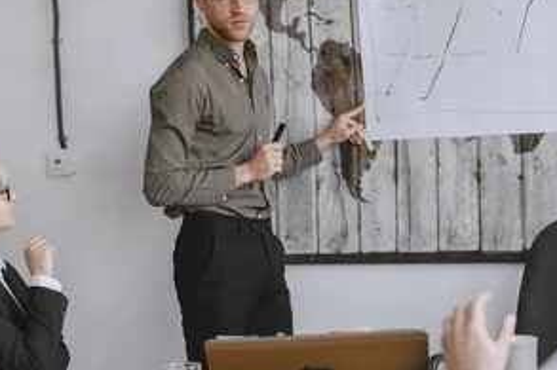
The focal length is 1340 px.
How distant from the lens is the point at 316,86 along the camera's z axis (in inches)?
159

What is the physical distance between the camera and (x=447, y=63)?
3.86 m

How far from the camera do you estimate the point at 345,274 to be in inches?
159

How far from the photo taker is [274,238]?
3854 millimetres

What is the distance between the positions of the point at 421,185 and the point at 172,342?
100 cm

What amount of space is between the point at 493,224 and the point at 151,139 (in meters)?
1.00

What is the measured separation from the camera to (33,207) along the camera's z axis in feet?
14.8

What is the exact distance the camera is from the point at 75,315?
14.6 ft

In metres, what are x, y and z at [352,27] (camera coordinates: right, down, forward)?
(0.22, -0.47, 3.98)

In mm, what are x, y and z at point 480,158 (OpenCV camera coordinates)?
(574, -75, 3838)

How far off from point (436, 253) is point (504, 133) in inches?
15.7

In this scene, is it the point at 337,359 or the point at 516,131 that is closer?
the point at 337,359

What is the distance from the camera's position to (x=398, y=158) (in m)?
3.94

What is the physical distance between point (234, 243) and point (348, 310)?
0.49 meters

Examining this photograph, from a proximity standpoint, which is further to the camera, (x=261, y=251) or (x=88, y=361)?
(x=88, y=361)

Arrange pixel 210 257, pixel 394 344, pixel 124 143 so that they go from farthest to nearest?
pixel 124 143, pixel 210 257, pixel 394 344

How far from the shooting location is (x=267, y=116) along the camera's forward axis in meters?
3.96

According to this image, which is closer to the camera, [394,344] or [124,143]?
[394,344]

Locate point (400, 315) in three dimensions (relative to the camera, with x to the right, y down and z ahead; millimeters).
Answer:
(361, 389, 3970)

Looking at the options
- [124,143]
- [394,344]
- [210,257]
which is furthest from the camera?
[124,143]

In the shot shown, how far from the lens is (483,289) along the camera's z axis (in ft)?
12.7

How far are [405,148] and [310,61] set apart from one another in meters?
0.40

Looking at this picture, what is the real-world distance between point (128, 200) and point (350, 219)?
2.62ft
